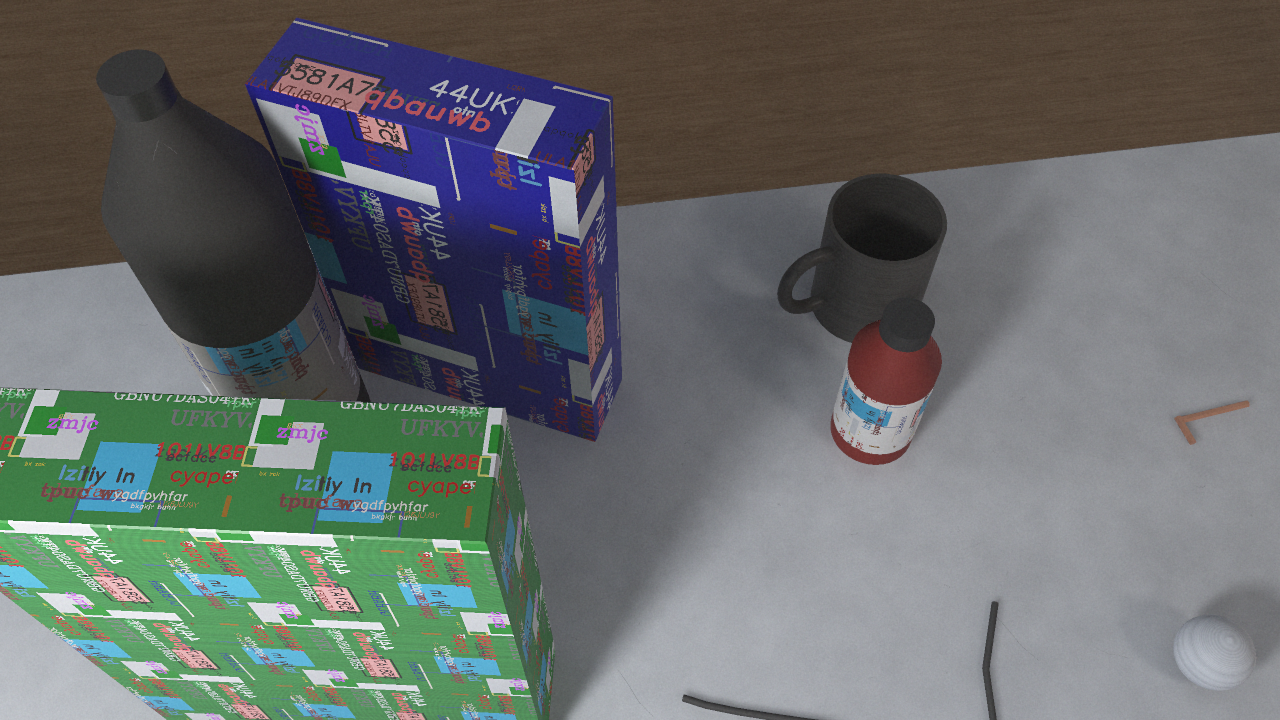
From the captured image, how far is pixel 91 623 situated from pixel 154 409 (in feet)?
0.42

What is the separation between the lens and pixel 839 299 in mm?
763

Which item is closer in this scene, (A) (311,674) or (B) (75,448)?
(B) (75,448)

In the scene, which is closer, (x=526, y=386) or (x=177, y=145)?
(x=177, y=145)

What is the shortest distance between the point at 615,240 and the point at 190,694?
0.33 metres

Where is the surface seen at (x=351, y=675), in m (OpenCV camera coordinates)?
(-0.140, 0.153, 0.541)

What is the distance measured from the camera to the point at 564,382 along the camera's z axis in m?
0.70

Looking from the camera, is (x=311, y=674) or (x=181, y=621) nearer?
(x=181, y=621)

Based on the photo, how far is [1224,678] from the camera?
0.63 meters

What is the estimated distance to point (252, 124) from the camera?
81.00 inches

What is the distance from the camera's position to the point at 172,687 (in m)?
0.57

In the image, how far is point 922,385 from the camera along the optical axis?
664mm

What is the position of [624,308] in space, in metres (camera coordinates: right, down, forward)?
(-0.011, -0.037, 0.810)

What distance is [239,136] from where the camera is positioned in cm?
55.6

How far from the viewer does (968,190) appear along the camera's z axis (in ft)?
2.85

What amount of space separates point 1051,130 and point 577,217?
67.52 inches

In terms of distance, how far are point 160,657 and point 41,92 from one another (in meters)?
1.93
